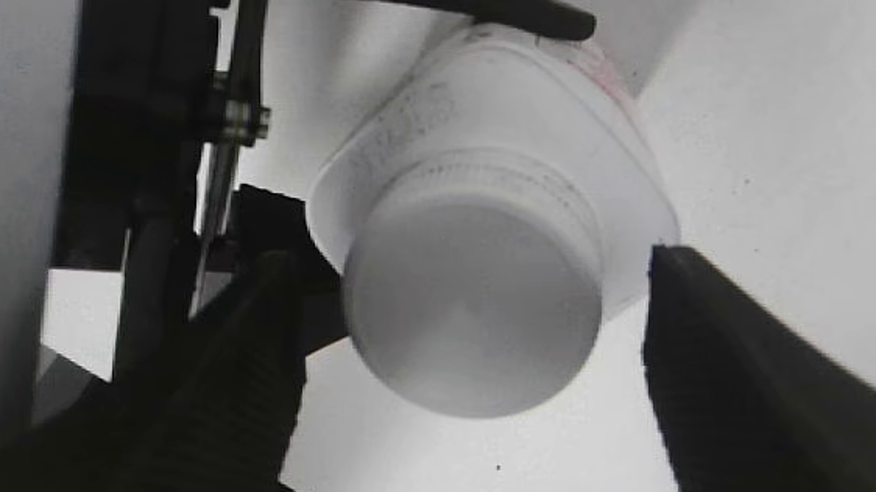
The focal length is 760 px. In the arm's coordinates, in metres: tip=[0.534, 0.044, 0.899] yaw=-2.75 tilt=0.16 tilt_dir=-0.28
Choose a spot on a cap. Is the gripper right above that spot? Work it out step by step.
Cap: at (473, 299)
Spot straight below the gripper: (476, 306)
Gap right in the picture ≈ 0.000 m
Gap up in the picture ≈ 0.003 m
Picture right, in the arm's axes = (cos(yaw), sin(yaw)) = (cos(-2.75), sin(-2.75)) = (-0.924, -0.382)
Picture up, in the arm's axes = (-sin(yaw), cos(yaw)) = (0.382, -0.924)
Move = gap right · picture right + gap up · picture up = 0.000 · (-0.924, -0.382) + 0.003 · (0.382, -0.924) = (0.001, -0.003) m
Target = tip + move = (0.534, 0.044) + (0.001, -0.003) = (0.535, 0.041) m
Length of the move = √(0.001² + (-0.003)²) = 0.003 m
Lined up (within 0.02 m)? 0.003 < 0.02, so yes
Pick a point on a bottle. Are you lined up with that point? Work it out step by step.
Bottle: at (498, 114)
Spot straight below the gripper: (476, 306)
Gap right in the picture ≈ 0.001 m
Gap up in the picture ≈ 0.026 m
Picture right, in the arm's axes = (cos(yaw), sin(yaw)) = (cos(-2.75), sin(-2.75)) = (-0.924, -0.382)
Picture up, in the arm's axes = (-sin(yaw), cos(yaw)) = (0.382, -0.924)
Move = gap right · picture right + gap up · picture up = 0.001 · (-0.924, -0.382) + 0.026 · (0.382, -0.924) = (0.009, -0.024) m
Target = tip + move = (0.534, 0.044) + (0.009, -0.024) = (0.543, 0.020) m
Length of the move = √(0.009² + (-0.024)²) = 0.026 m
Lined up (within 0.02 m)? 0.026 ≥ 0.02, so no
